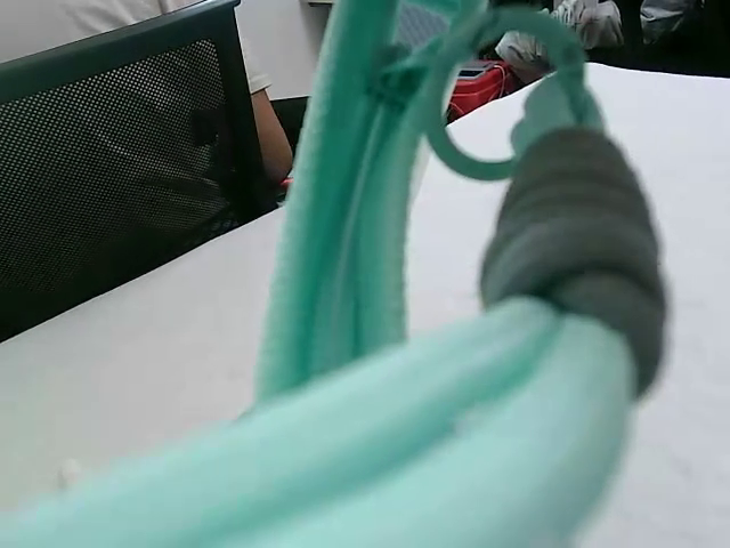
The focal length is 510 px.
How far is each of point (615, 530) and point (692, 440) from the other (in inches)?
2.15

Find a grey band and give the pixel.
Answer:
(576, 240)

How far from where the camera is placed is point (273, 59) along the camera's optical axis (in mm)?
2213

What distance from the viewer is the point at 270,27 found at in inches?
85.05

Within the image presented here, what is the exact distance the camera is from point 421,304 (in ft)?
1.074

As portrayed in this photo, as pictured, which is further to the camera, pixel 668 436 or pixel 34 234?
pixel 34 234

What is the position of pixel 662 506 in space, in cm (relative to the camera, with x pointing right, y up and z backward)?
(11.6, -9.3, -20.2)

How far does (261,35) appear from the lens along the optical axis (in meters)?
2.152

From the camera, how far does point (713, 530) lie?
0.189 m

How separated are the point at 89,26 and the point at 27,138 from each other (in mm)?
182

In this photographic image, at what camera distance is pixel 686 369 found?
24.7 centimetres

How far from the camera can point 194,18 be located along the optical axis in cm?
53.1

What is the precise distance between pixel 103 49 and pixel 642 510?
0.555 m

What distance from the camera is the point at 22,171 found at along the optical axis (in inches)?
19.73

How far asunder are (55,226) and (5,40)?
0.675 ft

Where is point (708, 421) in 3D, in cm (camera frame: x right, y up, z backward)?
(15.0, -6.6, -22.5)
